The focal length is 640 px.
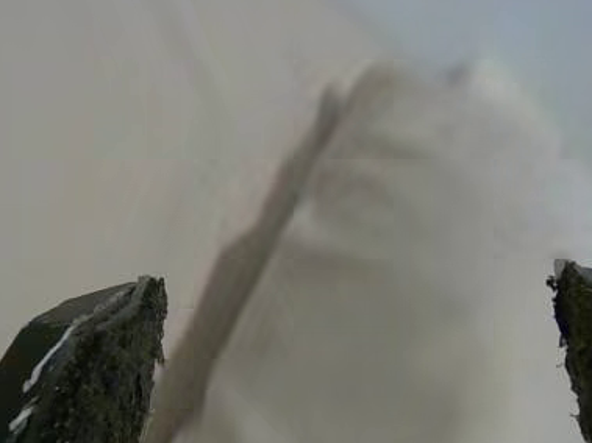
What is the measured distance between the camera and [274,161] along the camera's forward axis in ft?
1.555

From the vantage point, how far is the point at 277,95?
544mm

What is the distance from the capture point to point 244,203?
0.415 metres

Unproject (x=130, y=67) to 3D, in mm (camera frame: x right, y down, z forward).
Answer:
(-108, -100, 417)

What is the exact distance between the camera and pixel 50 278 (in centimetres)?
27.1

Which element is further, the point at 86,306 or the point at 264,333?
the point at 264,333

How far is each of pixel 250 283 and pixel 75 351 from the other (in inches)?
11.69

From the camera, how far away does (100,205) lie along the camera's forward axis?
1.053ft

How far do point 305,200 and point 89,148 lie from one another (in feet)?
0.576

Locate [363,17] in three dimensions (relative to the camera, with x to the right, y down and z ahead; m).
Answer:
(0.095, -0.288, 0.905)

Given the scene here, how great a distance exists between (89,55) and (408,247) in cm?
22.8

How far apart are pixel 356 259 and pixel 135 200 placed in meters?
0.145

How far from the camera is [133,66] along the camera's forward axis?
0.420 metres

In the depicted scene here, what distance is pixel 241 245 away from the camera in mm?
386

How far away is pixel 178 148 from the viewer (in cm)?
40.1

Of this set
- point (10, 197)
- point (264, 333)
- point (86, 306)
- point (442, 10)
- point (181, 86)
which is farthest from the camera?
point (442, 10)

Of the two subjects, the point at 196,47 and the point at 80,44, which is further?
the point at 196,47

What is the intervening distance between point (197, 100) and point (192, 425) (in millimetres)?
248

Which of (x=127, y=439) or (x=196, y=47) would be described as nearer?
(x=127, y=439)

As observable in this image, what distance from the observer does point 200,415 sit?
28.4 centimetres

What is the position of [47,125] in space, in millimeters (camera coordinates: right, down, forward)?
(-127, -49, 328)

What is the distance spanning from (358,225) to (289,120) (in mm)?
136

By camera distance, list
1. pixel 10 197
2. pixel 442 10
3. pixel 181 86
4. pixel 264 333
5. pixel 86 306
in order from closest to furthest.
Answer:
pixel 86 306 < pixel 10 197 < pixel 264 333 < pixel 181 86 < pixel 442 10
